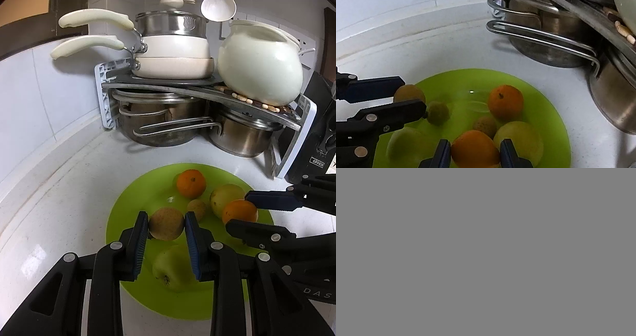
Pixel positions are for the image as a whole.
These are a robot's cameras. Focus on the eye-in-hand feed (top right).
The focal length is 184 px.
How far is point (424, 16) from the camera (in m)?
0.35
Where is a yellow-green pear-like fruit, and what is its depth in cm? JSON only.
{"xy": [519, 139], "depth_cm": 15.2}
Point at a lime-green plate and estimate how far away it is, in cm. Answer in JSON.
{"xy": [556, 125], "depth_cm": 19.0}
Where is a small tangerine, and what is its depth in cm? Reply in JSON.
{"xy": [505, 102], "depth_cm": 19.0}
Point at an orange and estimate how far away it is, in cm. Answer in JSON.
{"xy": [475, 153], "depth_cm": 11.2}
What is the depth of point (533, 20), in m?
0.23
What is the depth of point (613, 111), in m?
0.20
